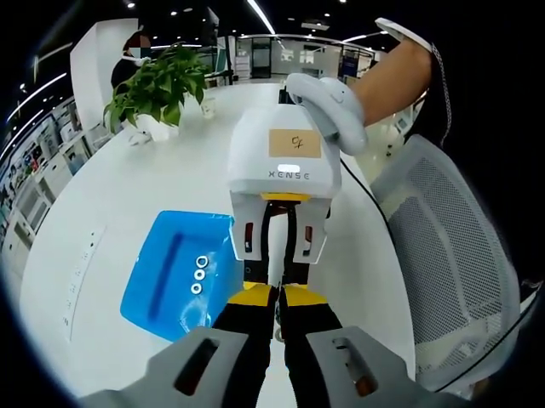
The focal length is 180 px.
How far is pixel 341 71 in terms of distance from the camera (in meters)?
4.126

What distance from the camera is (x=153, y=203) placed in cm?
31.3

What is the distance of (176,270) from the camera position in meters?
0.219

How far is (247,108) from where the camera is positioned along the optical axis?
2.446ft

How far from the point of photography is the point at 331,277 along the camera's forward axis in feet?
0.730

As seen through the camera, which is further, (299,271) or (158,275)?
(158,275)

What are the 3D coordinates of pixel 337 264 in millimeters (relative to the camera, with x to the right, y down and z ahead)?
(88, 85, 236)

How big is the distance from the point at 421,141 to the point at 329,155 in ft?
1.005

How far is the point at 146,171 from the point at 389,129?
11.507 feet

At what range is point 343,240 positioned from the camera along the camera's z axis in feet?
0.865

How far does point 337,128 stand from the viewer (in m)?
0.086

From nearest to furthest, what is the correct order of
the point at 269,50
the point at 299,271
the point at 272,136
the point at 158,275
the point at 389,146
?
the point at 272,136 < the point at 299,271 < the point at 158,275 < the point at 389,146 < the point at 269,50

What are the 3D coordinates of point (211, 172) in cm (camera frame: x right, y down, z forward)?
(-14.6, -7.4, 38.4)

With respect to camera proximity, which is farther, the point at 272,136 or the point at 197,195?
the point at 197,195

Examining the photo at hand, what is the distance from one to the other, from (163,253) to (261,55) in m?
6.183

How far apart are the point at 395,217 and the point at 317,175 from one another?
0.325 metres

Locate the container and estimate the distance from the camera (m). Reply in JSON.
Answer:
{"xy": [198, 274], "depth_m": 0.218}

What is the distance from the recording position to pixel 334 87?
75 millimetres
